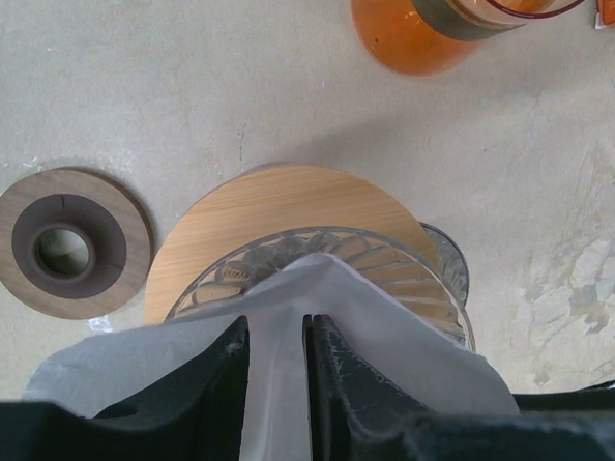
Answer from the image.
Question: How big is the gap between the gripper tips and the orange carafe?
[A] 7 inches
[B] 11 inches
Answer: A

